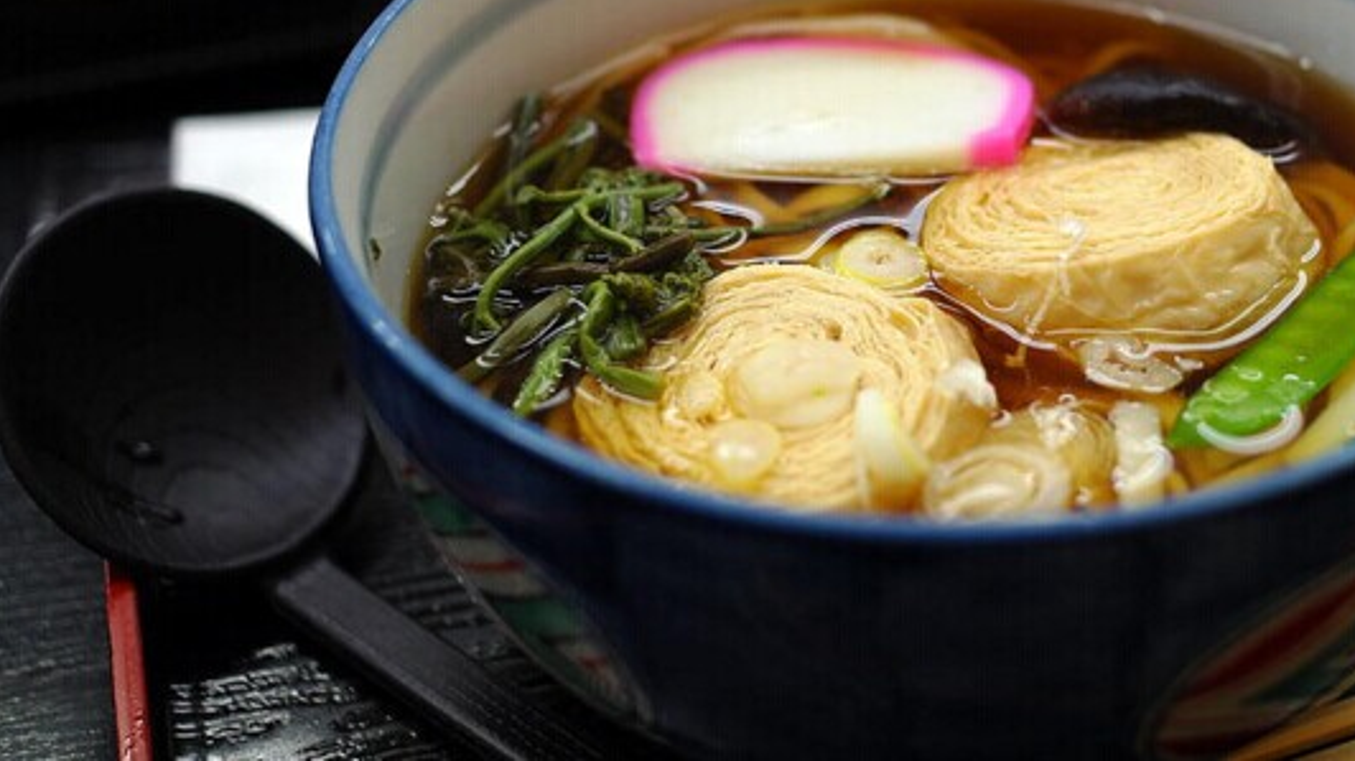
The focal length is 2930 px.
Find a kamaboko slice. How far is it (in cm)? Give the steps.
Location: (829, 108)
Opposite edges: (635, 113), (1032, 108)
Apparent size = √((1032 − 635)² + (113 − 108)²) = 397 px
Real size ≈ 5.8 cm
Distance from the camera = focal length × real size / apparent size = 2930 × 5.8 / 397 = 42.8 cm
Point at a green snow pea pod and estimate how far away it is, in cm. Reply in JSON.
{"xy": [1302, 344], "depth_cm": 37.9}
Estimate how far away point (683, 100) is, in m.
0.428
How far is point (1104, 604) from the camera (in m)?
0.315
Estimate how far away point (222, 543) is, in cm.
40.0
